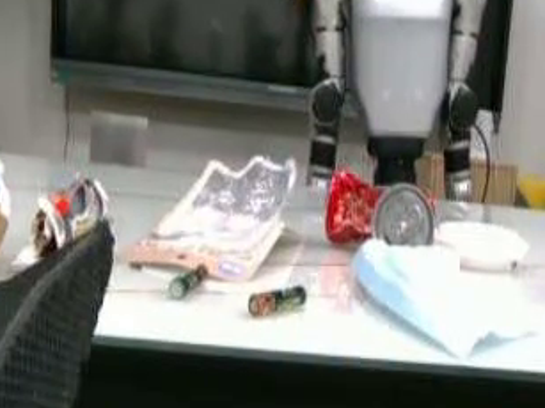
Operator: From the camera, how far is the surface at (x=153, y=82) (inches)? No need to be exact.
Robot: 99
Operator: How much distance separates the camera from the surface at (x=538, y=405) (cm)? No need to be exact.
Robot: 30
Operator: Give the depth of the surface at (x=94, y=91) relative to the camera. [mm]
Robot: 2643
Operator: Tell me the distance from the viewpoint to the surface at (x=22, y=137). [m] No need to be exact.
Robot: 2.66
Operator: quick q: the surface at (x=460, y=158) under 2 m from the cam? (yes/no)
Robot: Yes
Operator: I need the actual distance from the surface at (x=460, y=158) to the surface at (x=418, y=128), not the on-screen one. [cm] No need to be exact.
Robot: 13
